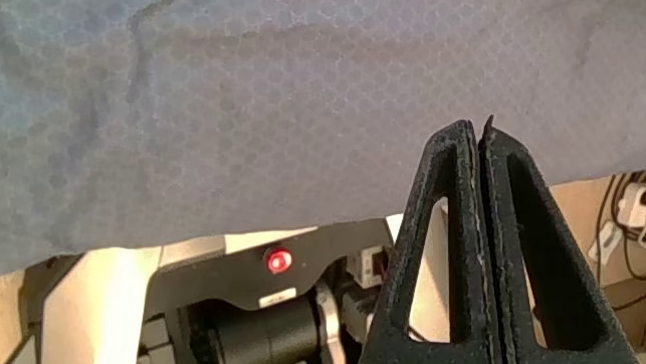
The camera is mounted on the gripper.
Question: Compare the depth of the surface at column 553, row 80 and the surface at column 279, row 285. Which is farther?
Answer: The surface at column 279, row 285.

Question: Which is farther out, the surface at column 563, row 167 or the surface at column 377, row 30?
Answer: The surface at column 563, row 167.

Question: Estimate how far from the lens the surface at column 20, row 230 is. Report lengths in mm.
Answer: 274 millimetres.

